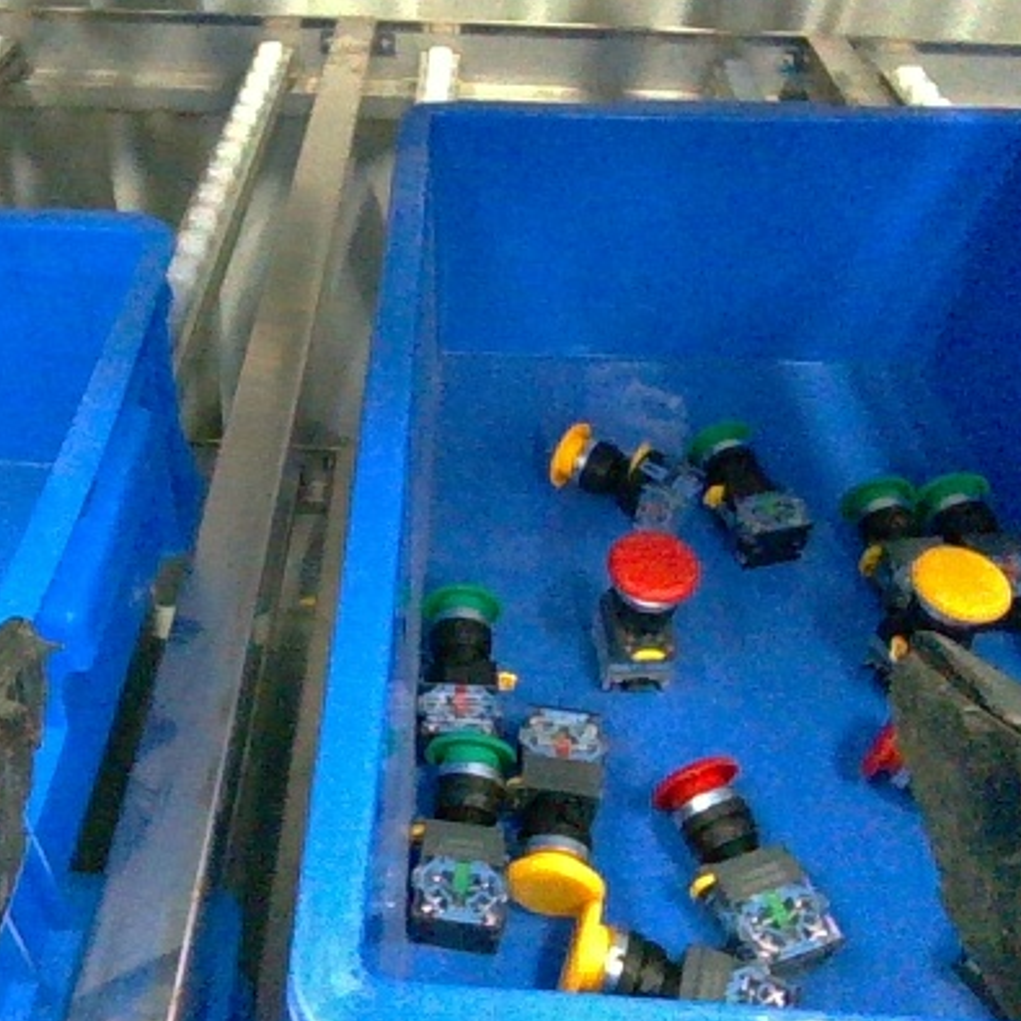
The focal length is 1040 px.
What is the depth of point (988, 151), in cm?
58.0
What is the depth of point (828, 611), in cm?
52.3
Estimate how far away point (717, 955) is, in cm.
35.9
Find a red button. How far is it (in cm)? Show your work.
Pixel: (652, 567)
Edges: (608, 572), (699, 572)
Apparent span = 699 − 608 = 91 px
True span ≈ 4.1 cm
Depth = focal length × true span ÷ apparent span = 1040 × 4.1 ÷ 91 = 46.9 cm
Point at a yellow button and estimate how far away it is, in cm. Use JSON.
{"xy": [957, 585], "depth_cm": 46.7}
